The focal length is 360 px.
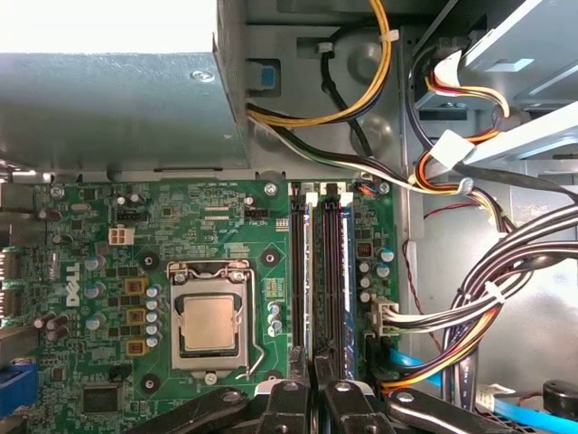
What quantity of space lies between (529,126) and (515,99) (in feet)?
0.384

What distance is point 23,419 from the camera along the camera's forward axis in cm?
21.1

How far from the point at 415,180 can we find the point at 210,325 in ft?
0.491

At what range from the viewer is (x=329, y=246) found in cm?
21.7

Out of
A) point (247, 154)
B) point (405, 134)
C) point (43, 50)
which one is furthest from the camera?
point (405, 134)

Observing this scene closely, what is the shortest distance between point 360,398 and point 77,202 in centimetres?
20.4

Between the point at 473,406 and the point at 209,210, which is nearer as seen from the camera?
the point at 473,406

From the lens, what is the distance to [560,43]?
158 millimetres

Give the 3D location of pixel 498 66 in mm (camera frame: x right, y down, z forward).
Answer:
(106, -78, 179)

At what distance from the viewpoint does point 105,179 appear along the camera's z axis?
0.756 feet

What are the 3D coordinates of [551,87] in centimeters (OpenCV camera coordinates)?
(15.4, -7.8, 20.6)

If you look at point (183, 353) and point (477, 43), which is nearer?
point (477, 43)

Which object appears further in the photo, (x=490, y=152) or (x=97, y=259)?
(x=97, y=259)

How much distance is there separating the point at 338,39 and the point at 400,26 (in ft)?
0.141

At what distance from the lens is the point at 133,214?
21.5 centimetres

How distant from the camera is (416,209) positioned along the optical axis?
0.236 m

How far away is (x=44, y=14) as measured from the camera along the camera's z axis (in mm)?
84

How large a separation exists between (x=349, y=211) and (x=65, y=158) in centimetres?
16.1

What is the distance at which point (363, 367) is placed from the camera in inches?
8.33

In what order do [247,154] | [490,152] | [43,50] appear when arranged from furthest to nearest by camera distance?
[247,154] > [490,152] > [43,50]

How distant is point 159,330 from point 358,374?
4.80 inches

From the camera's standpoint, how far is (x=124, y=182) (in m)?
0.223

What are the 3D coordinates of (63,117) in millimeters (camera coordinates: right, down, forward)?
(-82, -38, 129)
